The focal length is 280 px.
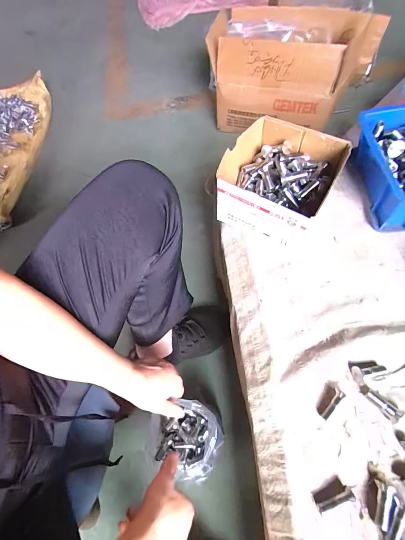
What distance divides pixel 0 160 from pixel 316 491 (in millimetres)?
1277

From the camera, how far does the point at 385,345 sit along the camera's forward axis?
13.00 inches

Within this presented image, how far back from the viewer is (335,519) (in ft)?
0.860

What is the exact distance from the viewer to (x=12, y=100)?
3.902ft

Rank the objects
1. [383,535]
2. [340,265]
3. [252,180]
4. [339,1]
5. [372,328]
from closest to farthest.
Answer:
[383,535]
[372,328]
[340,265]
[252,180]
[339,1]

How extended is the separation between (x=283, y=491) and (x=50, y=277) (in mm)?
359

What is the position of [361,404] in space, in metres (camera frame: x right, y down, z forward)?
(0.172, 0.145, 0.304)

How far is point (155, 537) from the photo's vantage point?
0.991 ft

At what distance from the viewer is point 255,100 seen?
882 millimetres

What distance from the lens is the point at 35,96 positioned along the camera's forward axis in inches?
45.93

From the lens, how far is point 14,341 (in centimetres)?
30.3

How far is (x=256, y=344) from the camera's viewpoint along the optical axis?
34.6cm

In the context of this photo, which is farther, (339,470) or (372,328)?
(372,328)

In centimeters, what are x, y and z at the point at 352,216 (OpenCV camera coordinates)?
(22.4, -8.0, 42.2)

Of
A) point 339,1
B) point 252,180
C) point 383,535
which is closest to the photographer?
point 383,535

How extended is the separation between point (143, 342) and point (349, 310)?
34.8 centimetres

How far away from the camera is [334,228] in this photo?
0.409 m

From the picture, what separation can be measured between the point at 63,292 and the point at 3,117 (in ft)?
3.904

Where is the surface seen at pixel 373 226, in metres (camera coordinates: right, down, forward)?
(0.250, -0.063, 0.412)

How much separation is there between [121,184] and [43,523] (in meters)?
0.411

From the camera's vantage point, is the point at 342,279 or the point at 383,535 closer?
the point at 383,535

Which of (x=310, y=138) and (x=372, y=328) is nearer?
(x=372, y=328)

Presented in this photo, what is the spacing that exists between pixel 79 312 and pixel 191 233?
541mm
